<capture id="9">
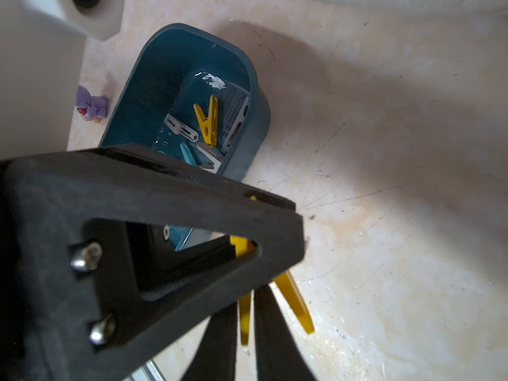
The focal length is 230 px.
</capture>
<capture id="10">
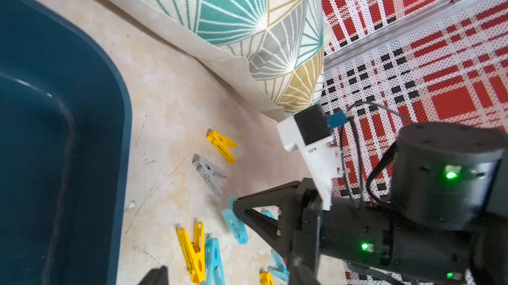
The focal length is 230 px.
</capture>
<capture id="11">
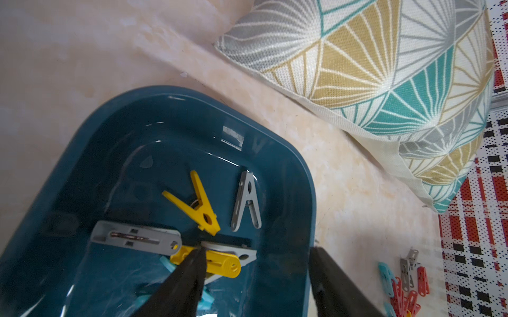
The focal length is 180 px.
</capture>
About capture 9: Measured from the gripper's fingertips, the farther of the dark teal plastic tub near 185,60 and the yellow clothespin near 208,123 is the dark teal plastic tub.
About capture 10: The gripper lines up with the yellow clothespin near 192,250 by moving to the left.
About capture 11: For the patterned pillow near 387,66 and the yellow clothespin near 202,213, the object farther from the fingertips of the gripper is the patterned pillow.
